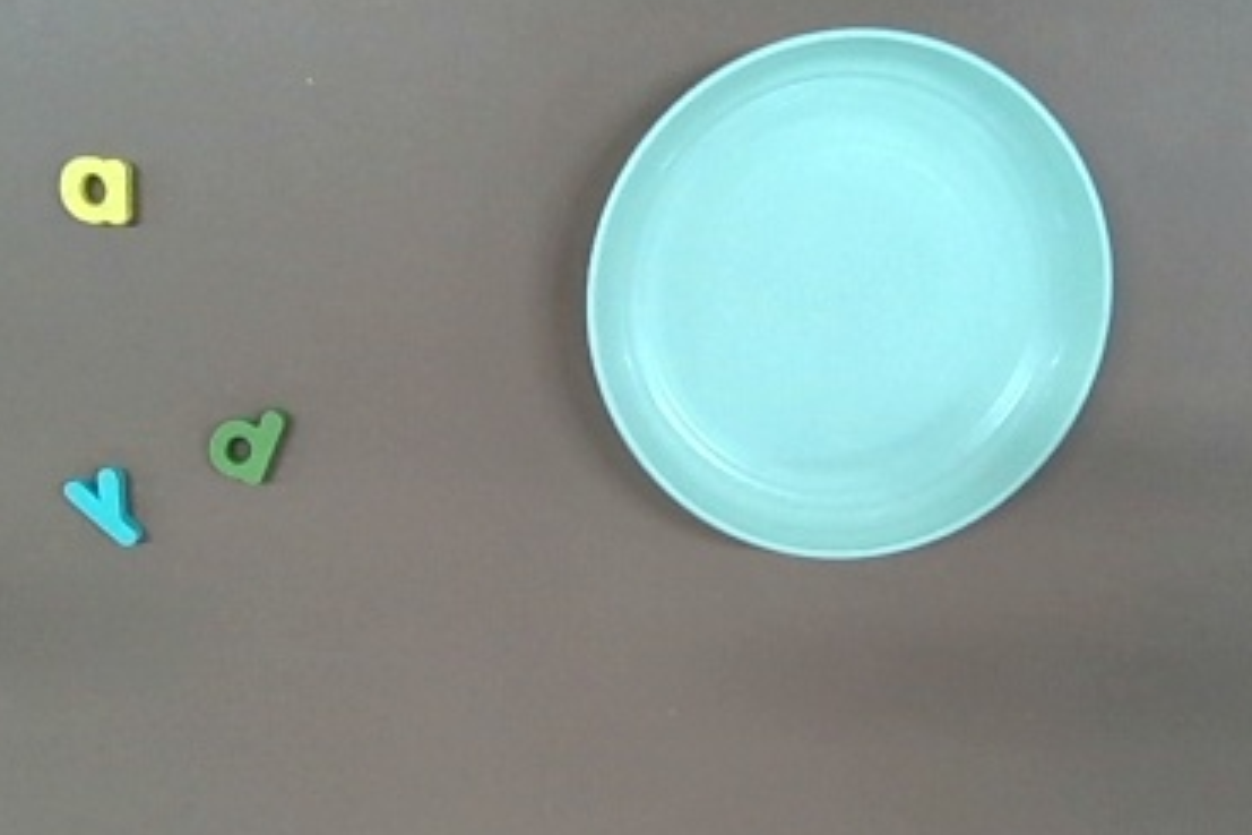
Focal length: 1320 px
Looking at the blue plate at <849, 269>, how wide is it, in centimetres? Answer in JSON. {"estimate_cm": 19.7}
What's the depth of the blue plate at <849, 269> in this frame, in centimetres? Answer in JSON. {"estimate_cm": 51.2}
